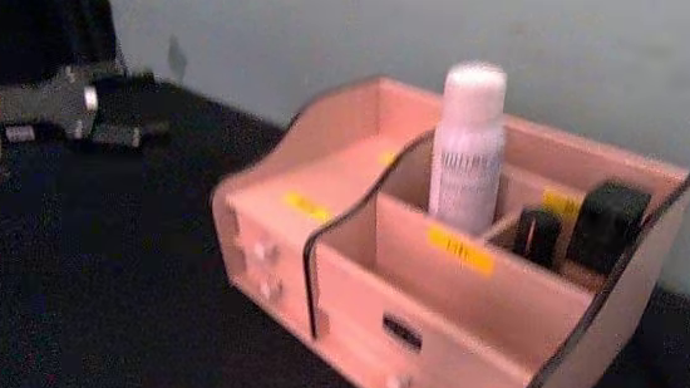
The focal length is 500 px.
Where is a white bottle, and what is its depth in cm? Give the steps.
Location: (471, 133)
Endpoints: (434, 142), (502, 152)
Span in pixels = √((502 − 434)² + (152 − 142)²) = 69 px
Real span ≈ 4.1 cm
Depth = focal length × real span / span in pixels = 500 × 4.1 / 69 = 29.7 cm
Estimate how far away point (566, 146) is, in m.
0.35
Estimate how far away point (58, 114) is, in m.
0.40
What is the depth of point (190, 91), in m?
0.84
